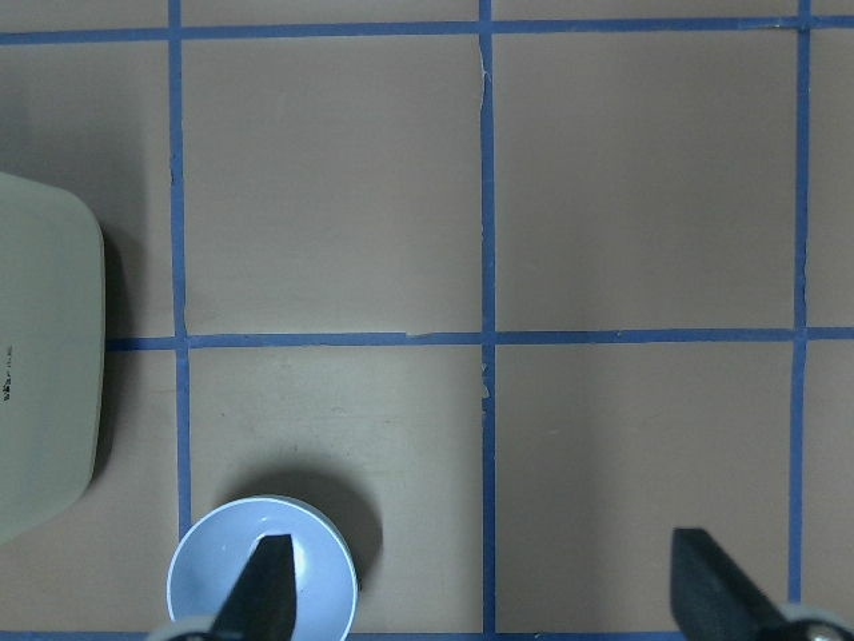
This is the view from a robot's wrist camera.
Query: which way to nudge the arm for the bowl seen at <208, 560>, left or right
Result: Looks like left.
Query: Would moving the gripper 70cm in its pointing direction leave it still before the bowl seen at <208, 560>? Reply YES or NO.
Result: NO
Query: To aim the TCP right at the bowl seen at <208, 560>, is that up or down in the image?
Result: Down, in the camera frame.
